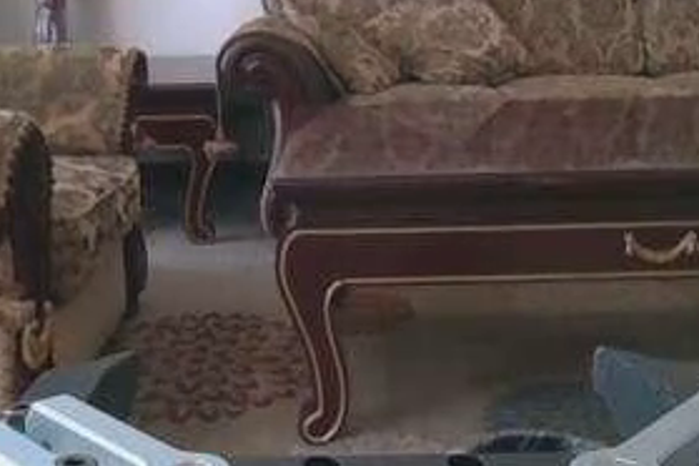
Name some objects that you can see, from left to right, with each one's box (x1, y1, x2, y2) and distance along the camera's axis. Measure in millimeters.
1. patterned cushion: [50, 155, 140, 303], 1892 mm
2. wooden side table: [133, 55, 236, 243], 2969 mm
3. patterned cushion: [288, 15, 403, 95], 2988 mm

